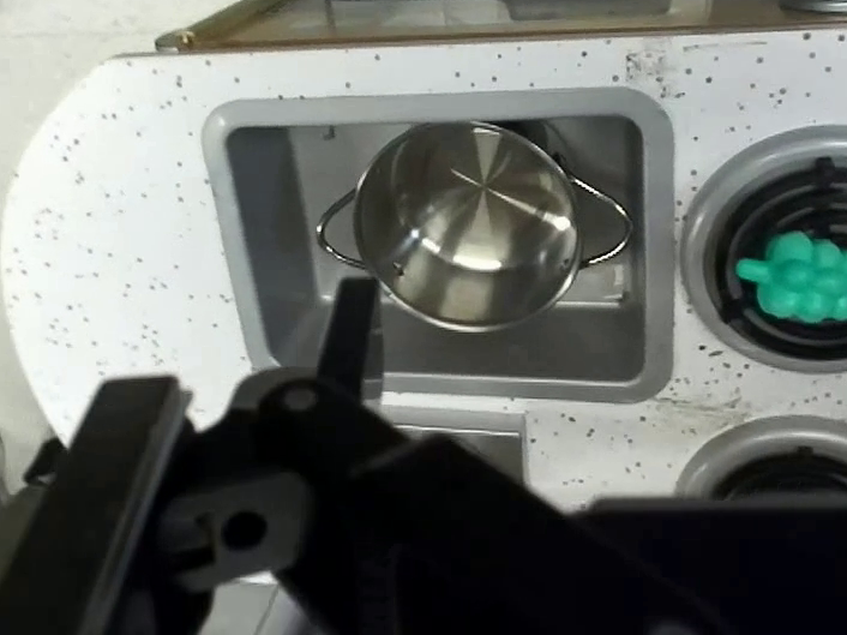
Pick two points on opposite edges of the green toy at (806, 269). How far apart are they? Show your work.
True span ≈ 4.2 cm
Endpoints: (785, 321), (820, 238)
Span in pixels = √((820 - 785)² + (321 - 238)²) = 90 px
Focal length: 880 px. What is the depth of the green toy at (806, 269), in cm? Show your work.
Distance from the camera = focal length · true span / span in pixels = 880 · 4.2 / 90 = 41.1 cm
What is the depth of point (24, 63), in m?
1.221
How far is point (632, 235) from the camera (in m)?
0.499
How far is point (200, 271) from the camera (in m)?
0.548
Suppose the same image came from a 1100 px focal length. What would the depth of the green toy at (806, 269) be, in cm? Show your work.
Distance from the camera = focal length · true span / span in pixels = 1100 · 4.2 / 90 = 51.3 cm
